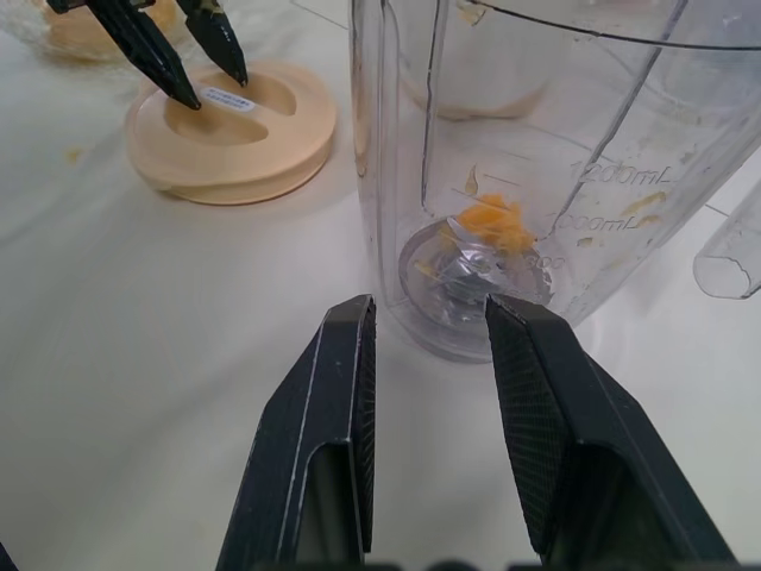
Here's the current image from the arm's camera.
> A hand reaching in from which edge of the photo is less likely to knock the lid at (257, 139), right or left?
Right
> Is it true or false that the dark blade at (133, 30) lies on the side of the lid at (257, 139) opposite the right?
True
